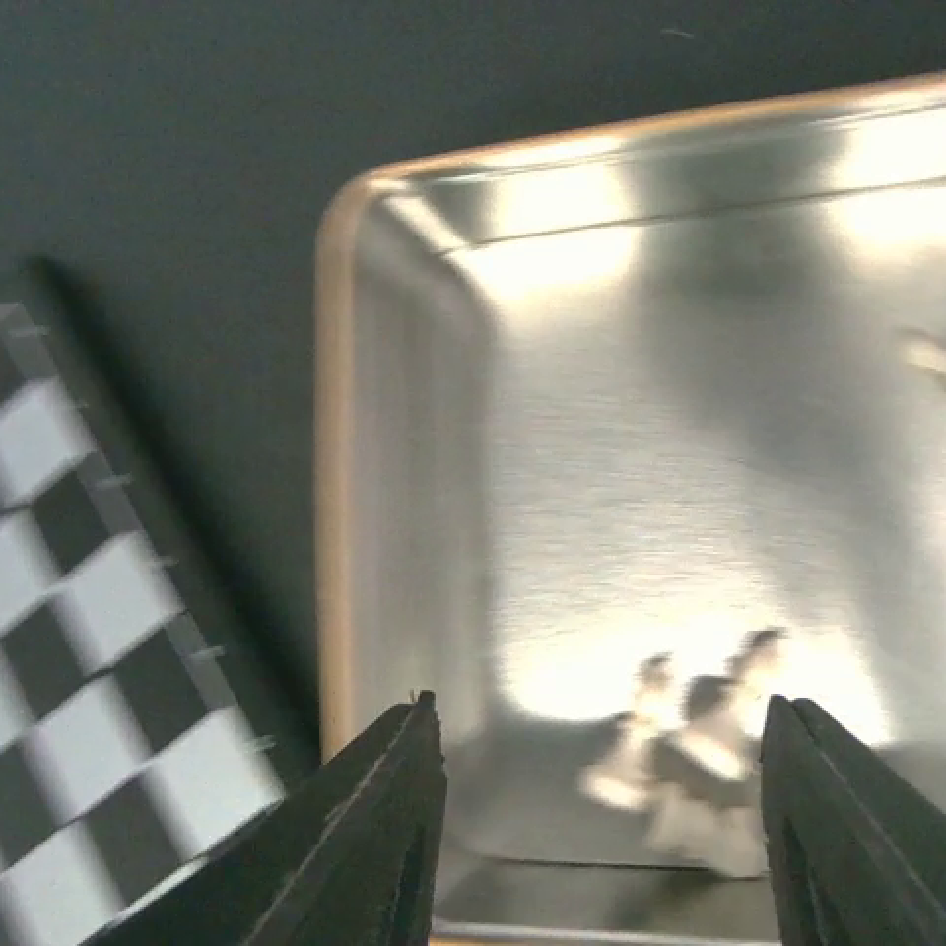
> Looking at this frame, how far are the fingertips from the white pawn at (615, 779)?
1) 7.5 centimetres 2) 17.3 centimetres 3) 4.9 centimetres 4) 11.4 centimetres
4) 11.4 centimetres
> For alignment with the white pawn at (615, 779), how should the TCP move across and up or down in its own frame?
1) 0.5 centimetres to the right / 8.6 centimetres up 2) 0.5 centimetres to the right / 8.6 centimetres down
2) 0.5 centimetres to the right / 8.6 centimetres down
